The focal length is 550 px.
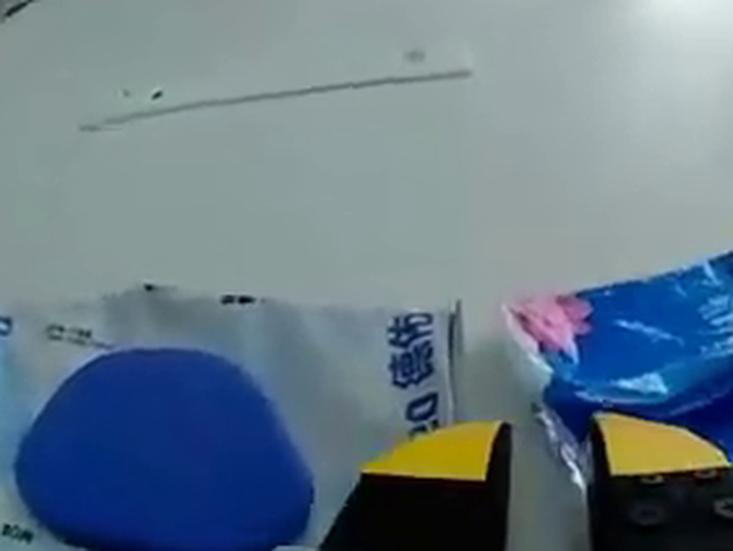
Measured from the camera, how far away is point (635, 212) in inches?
9.01

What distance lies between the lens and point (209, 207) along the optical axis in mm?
274

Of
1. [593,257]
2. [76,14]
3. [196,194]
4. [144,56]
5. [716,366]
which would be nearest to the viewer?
[716,366]

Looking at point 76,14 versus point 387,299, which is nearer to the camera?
point 387,299

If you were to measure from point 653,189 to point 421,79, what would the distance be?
17.6 cm

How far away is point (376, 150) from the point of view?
292 millimetres

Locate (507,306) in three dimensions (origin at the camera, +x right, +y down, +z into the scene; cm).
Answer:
(5.1, 1.2, 19.9)

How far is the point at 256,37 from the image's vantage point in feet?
1.458

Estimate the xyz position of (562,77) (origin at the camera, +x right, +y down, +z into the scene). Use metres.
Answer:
(0.127, -0.131, 0.332)

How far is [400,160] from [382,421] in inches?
6.23

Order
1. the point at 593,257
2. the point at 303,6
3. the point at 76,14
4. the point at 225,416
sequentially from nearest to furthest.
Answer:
the point at 225,416 → the point at 593,257 → the point at 303,6 → the point at 76,14

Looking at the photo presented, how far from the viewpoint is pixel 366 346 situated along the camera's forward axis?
181mm

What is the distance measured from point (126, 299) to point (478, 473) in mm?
170

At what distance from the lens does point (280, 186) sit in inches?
10.96

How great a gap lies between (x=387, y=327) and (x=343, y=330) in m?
0.015

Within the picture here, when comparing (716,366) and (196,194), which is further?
(196,194)

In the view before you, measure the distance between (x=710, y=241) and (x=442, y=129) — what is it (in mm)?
158

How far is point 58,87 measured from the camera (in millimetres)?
440

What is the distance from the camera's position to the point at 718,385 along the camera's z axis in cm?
13.5

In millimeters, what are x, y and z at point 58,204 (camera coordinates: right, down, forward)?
(-191, -32, 297)

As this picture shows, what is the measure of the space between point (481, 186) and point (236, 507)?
18.2cm

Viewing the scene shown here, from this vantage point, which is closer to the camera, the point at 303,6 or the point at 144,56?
the point at 144,56

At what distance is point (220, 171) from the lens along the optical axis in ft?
0.977
